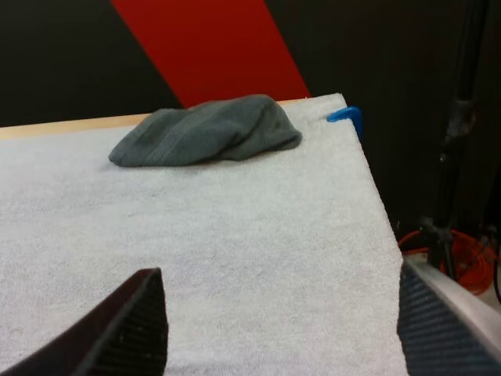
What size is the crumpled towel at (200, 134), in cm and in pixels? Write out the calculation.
Physical size ≈ 26.7 cm
Opposite edges: (113, 148), (290, 121)
Apparent size = √((290 - 113)² + (148 - 121)²) = 179 px
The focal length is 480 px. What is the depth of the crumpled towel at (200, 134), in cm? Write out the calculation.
Distance = focal length · physical size / apparent size = 480 · 26.7 / 179 = 71.6 cm
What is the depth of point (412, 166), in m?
1.14
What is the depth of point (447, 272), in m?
1.12
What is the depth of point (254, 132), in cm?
69.5
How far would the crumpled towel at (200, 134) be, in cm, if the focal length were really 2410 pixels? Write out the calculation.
Distance = focal length · physical size / apparent size = 2410 · 26.7 / 179 = 359.5 cm
